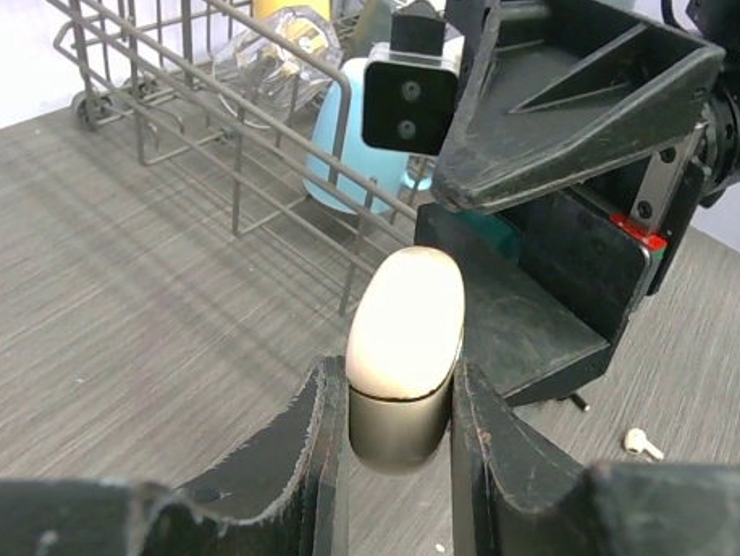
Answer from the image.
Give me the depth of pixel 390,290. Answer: Estimated at 13.4 centimetres.
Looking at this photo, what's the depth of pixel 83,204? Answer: Somewhere near 53.5 centimetres.
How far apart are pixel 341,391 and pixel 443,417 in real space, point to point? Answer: That's roughly 2.4 centimetres.
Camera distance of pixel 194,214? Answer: Around 55.3 centimetres.
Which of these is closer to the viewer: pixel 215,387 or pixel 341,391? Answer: Pixel 341,391, I think.
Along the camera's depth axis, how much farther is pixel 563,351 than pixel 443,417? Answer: Around 6.7 centimetres, I think.
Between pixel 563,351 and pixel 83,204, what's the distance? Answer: roughly 45.4 centimetres
